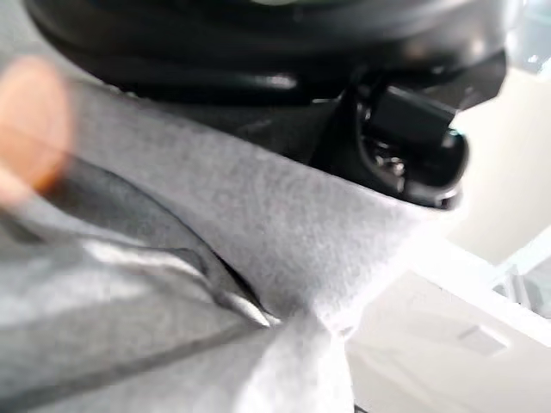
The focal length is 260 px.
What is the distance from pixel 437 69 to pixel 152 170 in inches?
2.54

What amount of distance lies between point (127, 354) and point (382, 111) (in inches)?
2.62

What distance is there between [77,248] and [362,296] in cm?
6.1

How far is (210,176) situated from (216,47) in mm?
24

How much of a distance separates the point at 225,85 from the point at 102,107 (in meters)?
0.033

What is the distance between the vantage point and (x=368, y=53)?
47 millimetres

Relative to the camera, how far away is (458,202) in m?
0.059

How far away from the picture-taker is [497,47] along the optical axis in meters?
0.050

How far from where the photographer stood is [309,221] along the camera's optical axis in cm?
5.3

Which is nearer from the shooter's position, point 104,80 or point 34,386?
point 34,386

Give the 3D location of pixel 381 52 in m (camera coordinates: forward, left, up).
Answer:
(0.047, -0.017, 0.029)

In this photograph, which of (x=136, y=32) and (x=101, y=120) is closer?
(x=136, y=32)

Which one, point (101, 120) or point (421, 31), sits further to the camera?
point (101, 120)

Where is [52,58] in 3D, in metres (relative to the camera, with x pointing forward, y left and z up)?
(0.099, 0.090, 0.061)

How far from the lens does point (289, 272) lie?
58mm

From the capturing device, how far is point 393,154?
61 mm

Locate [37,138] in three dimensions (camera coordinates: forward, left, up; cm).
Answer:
(7.4, 7.2, 2.3)

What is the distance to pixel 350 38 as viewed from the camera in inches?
1.66

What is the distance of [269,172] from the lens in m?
0.054

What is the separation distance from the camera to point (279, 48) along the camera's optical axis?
4.5 cm
